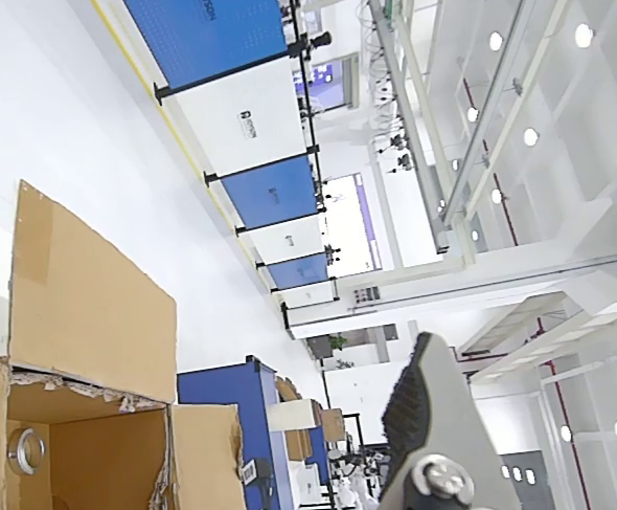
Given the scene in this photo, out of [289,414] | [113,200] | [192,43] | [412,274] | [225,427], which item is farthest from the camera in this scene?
[412,274]

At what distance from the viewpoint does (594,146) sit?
20.532 feet

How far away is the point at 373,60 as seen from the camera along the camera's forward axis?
7.157 meters

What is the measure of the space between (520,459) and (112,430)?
8.468 m

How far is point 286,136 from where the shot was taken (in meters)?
4.710

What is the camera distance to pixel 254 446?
1267mm

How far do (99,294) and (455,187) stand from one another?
7.125 meters

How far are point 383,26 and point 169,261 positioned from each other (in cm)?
520.9

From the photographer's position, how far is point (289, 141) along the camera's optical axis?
477.3 centimetres

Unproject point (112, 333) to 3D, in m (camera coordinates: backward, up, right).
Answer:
(-0.397, -0.064, -0.161)

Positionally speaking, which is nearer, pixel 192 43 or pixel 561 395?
pixel 192 43

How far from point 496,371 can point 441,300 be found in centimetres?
199.7

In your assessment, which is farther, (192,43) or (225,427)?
(192,43)

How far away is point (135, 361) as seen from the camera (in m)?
0.438

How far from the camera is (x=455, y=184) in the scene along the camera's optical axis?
723.2 cm

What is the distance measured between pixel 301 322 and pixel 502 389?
3394 millimetres

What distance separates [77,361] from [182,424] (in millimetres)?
236

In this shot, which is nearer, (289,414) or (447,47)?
(289,414)

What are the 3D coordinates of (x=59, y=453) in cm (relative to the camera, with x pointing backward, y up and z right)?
(-51.6, -23.1, -28.3)

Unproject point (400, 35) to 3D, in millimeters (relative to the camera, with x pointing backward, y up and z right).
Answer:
(-7395, 2849, 1138)

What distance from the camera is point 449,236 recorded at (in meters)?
7.363

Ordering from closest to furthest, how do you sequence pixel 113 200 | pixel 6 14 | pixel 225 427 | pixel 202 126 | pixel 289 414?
pixel 225 427 < pixel 289 414 < pixel 6 14 < pixel 113 200 < pixel 202 126

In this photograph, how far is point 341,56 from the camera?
708.4 centimetres
